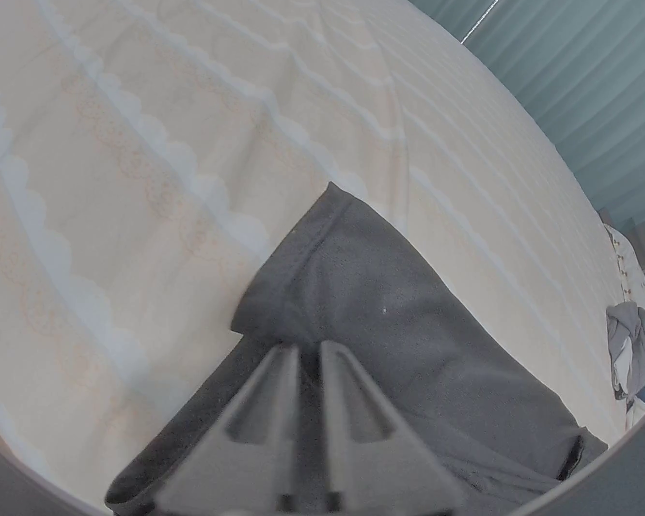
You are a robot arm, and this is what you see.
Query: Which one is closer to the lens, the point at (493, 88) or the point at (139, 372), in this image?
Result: The nearer one is the point at (139, 372).
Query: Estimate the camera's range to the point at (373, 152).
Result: Roughly 184 mm.
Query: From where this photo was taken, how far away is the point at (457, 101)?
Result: That's 333 mm.
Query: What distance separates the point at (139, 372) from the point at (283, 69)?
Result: It's about 227 mm.
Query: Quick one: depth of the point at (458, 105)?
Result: 326 mm from the camera.
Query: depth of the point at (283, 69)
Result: Around 173 mm.
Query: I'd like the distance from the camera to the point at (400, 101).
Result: Estimated at 238 mm.
